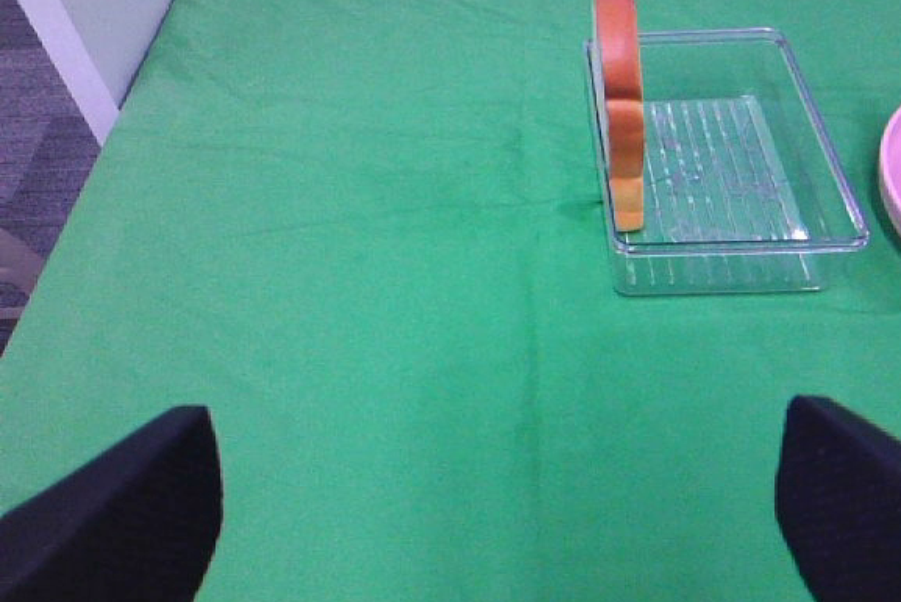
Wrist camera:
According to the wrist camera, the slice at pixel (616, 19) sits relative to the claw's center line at 43 mm up.
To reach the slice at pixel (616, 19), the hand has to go right.
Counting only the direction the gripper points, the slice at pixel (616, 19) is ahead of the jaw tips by 313 mm.
